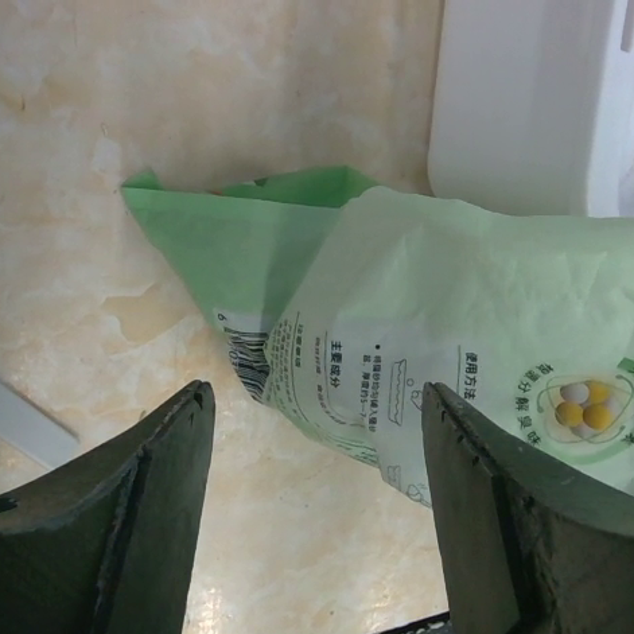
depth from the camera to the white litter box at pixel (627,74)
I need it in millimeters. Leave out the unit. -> 226
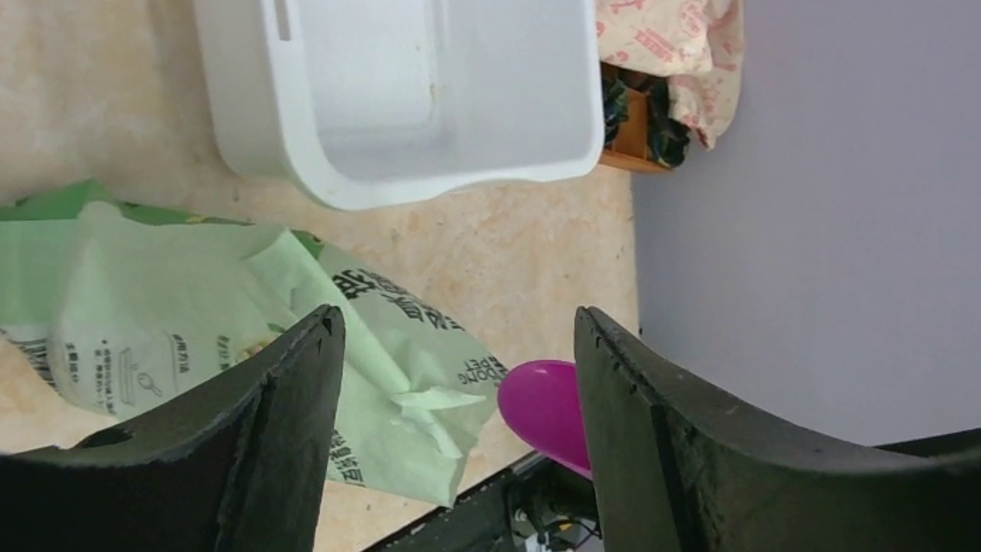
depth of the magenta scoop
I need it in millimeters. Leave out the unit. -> 337
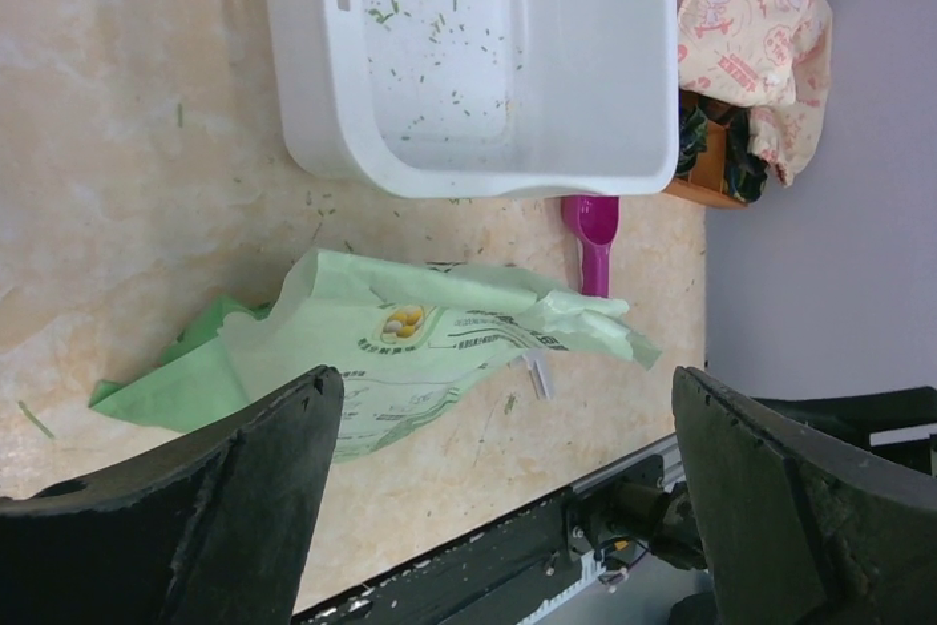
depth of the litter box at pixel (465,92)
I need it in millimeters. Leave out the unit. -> 507
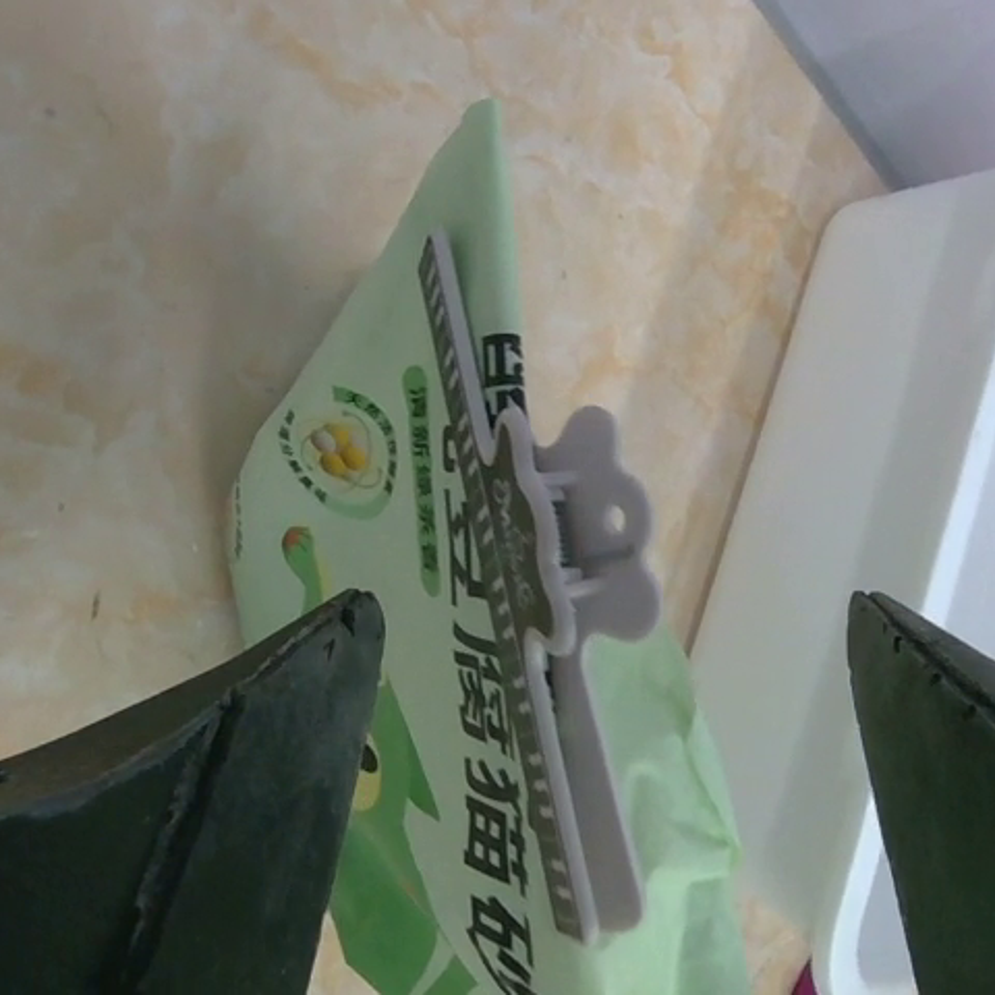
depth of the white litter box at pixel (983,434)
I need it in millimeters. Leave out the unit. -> 377
